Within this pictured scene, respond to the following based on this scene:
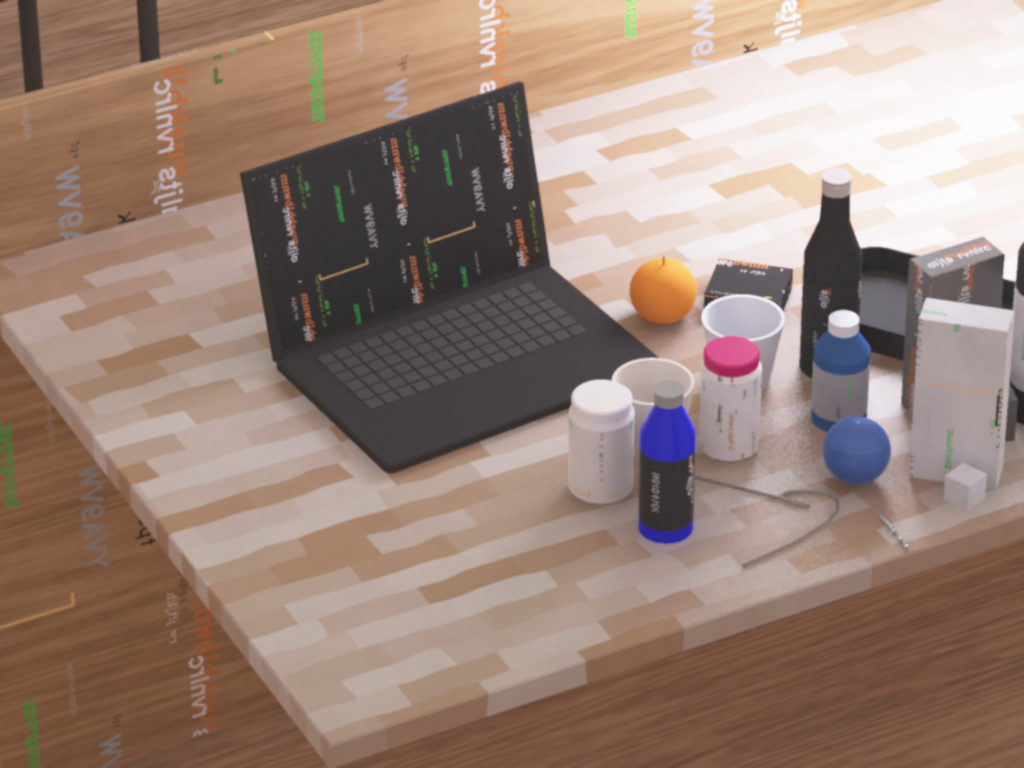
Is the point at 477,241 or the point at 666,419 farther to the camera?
the point at 477,241

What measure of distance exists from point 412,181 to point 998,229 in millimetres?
664

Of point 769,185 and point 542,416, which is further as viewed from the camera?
point 769,185

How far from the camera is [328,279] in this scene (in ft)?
14.321

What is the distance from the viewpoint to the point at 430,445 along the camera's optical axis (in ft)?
13.886

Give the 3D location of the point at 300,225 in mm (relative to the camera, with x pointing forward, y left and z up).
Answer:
(4331, 218, 163)

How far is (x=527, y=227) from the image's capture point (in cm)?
447.8

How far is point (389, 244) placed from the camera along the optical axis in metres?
4.393

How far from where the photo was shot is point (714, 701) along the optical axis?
5.086 m

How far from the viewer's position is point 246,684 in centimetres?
503.2

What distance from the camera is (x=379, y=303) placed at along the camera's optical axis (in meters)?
4.405

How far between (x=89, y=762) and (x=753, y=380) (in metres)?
1.181

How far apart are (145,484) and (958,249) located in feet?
2.779

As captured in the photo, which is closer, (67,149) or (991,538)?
(991,538)

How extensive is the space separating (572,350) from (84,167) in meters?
0.583

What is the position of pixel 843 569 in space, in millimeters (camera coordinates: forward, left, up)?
(4080, -321, -180)

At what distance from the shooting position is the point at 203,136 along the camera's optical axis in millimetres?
4588
